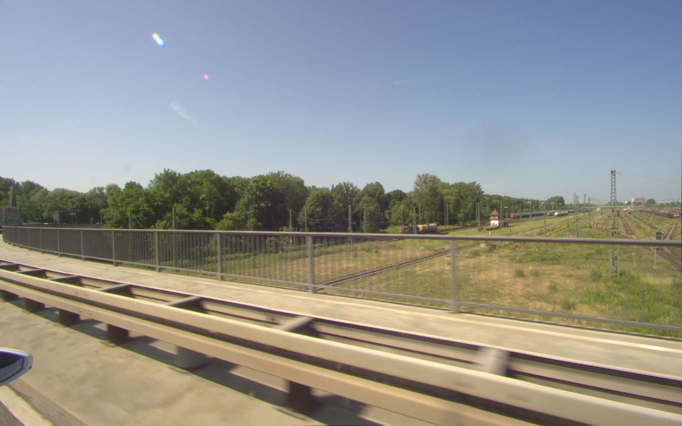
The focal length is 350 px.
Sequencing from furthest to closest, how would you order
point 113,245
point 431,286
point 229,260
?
point 431,286 → point 113,245 → point 229,260

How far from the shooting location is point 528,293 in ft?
132

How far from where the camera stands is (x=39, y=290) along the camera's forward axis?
14.6ft

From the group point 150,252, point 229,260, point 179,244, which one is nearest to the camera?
point 229,260

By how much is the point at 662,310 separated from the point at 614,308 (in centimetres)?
360

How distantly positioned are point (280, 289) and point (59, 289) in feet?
139

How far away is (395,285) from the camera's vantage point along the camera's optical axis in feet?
152

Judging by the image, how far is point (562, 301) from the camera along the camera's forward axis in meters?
33.9

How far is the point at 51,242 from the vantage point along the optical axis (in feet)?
44.0

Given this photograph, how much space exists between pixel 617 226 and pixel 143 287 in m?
55.6

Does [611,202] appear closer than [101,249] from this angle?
No

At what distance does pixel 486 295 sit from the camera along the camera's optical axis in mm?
39837

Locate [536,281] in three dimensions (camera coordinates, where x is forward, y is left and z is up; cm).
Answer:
(4694, -2627, -800)

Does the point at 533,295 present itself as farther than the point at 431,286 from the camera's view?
No

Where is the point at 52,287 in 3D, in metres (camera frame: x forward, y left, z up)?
(4.04, 3.34, -0.75)

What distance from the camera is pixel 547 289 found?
41.5 m

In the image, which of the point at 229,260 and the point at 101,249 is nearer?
the point at 229,260

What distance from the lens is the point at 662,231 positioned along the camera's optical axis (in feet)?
176

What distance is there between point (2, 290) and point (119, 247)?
3.57 meters

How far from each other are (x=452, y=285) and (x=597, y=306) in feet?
53.0

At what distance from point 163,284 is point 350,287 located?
39062 millimetres

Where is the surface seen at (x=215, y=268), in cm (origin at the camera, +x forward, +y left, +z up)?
(719, 260, -98)

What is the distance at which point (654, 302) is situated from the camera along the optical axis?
1331 inches
